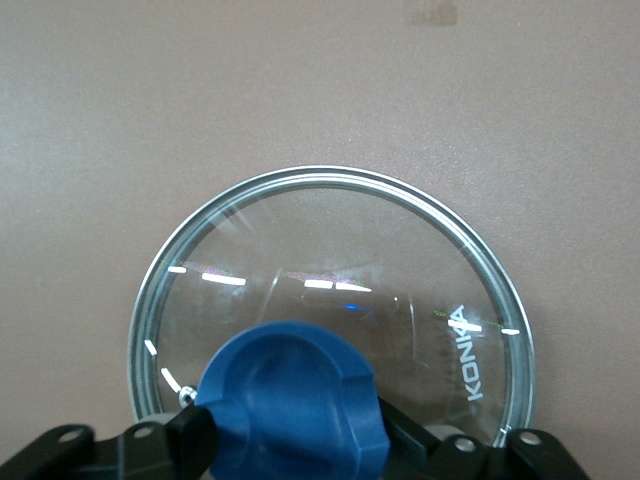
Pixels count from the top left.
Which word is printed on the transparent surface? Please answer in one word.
KONKA

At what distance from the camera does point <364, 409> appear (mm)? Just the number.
111

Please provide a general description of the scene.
A round, transparent lid with a shiny metallic rim lies against a plain beige-grey surface, with bright light reflections and white lettering visible on it. In the foreground, at the lower edge, a rounded blue part and black mechanical parts cover the lower portion of the lid.

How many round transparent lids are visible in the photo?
There is one round transparent lid visible.

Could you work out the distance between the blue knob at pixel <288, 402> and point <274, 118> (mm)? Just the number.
119

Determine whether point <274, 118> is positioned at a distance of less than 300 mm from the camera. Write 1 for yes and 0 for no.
1

